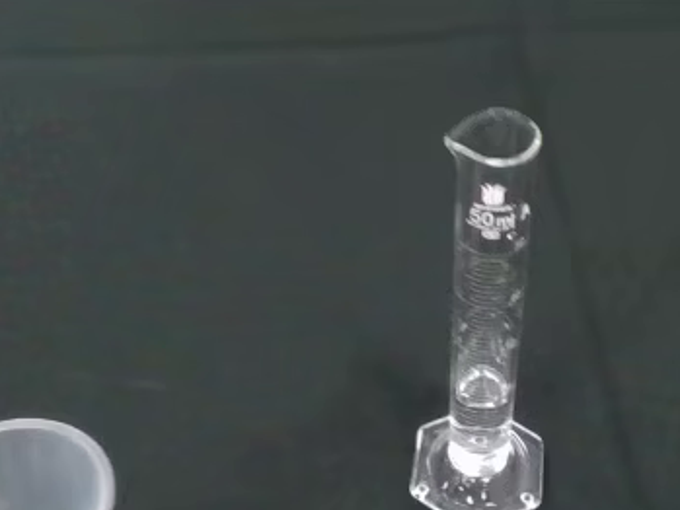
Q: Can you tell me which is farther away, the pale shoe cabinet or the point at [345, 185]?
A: I don't see the pale shoe cabinet anywhere in the frame.
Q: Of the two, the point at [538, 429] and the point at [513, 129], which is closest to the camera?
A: Pretty sure it's the point at [513, 129].
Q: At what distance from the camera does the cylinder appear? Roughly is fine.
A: 17 inches from the camera.
